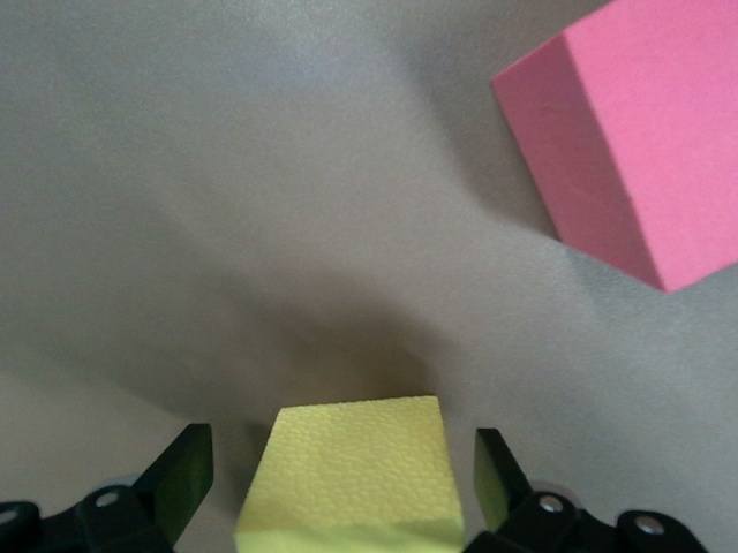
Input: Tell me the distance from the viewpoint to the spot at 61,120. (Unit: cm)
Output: Estimated at 14.4 cm.
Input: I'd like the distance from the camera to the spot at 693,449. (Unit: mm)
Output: I'd say 171 mm.
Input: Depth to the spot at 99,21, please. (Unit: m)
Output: I'd estimate 0.137 m.
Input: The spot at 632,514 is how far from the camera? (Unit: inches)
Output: Its depth is about 3.9 in.
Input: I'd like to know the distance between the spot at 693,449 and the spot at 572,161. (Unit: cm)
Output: Just about 13.5 cm.
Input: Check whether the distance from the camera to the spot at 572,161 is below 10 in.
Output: Yes
